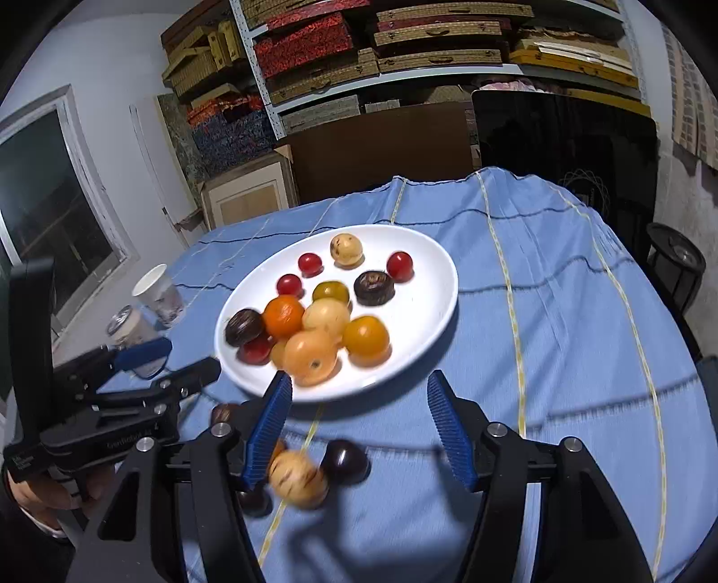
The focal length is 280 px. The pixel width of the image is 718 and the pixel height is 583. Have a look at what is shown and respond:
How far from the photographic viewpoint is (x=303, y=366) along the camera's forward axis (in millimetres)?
204

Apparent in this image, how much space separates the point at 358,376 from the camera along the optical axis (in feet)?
0.715

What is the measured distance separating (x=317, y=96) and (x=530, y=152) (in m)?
0.947

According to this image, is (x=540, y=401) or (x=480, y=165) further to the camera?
(x=480, y=165)

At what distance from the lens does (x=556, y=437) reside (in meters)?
0.139

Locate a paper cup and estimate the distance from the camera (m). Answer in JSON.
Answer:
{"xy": [158, 288], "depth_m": 0.327}

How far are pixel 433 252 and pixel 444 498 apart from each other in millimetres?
232

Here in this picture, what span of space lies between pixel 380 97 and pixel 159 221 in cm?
130.1

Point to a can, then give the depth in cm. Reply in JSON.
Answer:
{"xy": [127, 324], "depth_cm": 25.3}

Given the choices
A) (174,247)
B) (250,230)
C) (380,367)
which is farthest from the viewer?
(174,247)

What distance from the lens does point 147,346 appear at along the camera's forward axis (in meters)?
0.180

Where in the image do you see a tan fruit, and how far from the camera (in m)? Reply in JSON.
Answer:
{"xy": [298, 478], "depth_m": 0.140}

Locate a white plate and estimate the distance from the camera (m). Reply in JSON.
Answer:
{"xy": [427, 278], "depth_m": 0.279}

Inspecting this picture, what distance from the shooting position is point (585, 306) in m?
0.198

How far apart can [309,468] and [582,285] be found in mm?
280

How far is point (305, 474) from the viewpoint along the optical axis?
14.2 cm

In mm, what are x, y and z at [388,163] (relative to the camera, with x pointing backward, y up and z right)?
(-1110, 633, 123)

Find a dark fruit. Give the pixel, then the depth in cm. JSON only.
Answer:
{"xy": [344, 460], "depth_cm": 15.4}

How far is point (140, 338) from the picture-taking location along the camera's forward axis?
26.8cm

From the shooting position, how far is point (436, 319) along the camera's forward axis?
0.749 feet

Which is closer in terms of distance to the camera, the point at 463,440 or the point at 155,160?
the point at 463,440

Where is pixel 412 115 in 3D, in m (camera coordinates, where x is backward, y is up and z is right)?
(-0.951, 0.801, 0.215)
